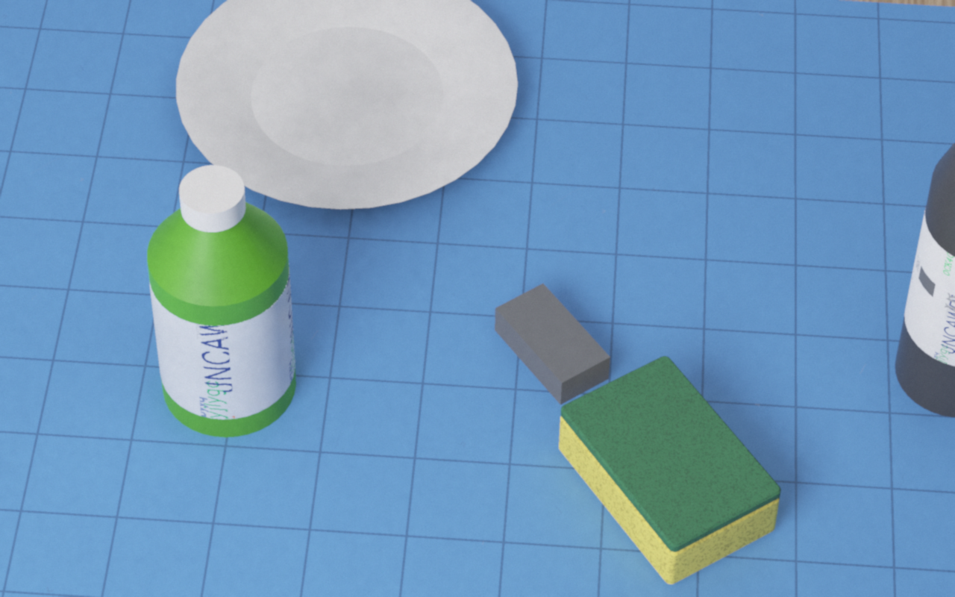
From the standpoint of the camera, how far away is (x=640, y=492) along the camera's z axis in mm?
1336

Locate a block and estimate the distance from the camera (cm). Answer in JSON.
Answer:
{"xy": [552, 343], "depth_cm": 141.4}

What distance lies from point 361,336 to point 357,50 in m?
0.201

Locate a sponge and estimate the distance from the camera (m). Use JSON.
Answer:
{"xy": [668, 469], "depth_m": 1.345}

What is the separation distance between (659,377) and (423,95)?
25.0cm

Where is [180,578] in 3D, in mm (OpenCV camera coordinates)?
(-141, 133, 1342)

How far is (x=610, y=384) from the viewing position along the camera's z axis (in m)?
1.377

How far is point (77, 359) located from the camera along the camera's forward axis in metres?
1.427

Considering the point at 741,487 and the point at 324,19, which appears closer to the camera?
the point at 741,487

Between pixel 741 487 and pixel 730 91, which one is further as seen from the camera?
pixel 730 91

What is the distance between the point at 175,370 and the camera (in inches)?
53.89

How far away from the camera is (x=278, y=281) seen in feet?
4.372

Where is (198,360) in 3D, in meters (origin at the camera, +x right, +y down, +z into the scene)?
(-0.134, 0.030, 1.352)

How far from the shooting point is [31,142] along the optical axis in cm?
152.2

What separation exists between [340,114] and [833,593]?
1.284 ft

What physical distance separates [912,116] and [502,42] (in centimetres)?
22.8

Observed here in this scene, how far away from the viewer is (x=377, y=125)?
60.14 inches

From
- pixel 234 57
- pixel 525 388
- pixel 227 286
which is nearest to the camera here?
pixel 227 286

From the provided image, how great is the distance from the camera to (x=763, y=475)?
4.407ft
